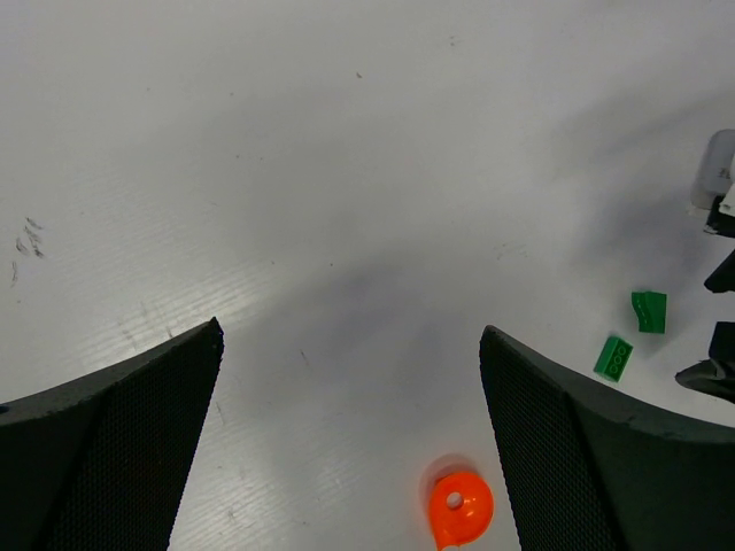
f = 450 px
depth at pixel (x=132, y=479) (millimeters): 95
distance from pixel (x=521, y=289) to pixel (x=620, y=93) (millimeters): 193
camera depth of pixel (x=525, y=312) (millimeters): 342
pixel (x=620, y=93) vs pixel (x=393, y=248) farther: pixel (x=620, y=93)
